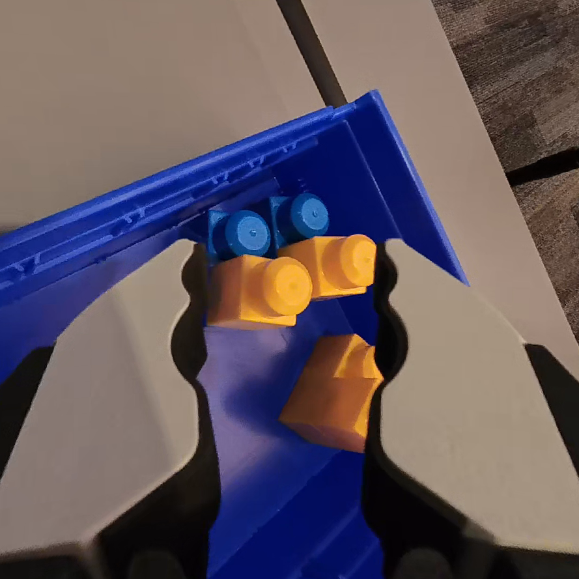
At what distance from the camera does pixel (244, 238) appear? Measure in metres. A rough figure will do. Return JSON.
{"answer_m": 0.27}
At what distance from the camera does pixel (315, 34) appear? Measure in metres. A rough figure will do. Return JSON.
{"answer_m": 0.39}
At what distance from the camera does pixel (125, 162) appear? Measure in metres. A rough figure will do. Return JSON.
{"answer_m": 0.30}
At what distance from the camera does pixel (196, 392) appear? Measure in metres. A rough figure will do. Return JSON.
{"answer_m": 0.08}
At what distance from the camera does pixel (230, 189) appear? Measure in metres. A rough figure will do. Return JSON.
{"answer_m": 0.31}
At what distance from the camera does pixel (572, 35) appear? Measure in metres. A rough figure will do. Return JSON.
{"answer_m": 2.11}
